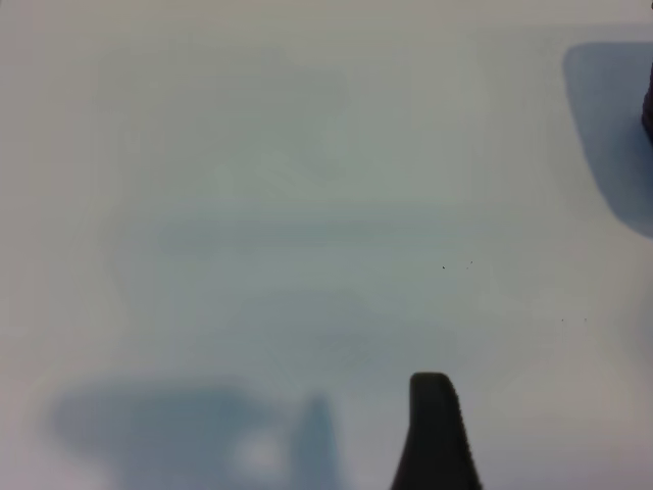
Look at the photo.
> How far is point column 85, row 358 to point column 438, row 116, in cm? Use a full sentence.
The real-world distance between point column 85, row 358 and point column 438, row 116 is approximately 28.8 centimetres.
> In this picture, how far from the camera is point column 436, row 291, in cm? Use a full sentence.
In this image, the depth of point column 436, row 291 is roughly 33.5 centimetres.
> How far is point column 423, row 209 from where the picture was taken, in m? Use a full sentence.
Measured from the camera, point column 423, row 209 is 0.361 metres away.
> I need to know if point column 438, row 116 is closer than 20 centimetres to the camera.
No
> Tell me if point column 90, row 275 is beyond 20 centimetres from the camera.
Yes
